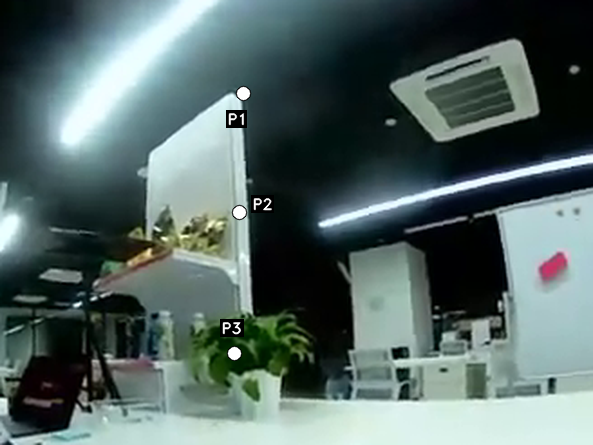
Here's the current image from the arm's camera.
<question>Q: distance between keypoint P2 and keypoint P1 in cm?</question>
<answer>151</answer>
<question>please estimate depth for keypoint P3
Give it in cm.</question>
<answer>101</answer>
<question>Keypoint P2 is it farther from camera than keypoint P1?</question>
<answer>no</answer>
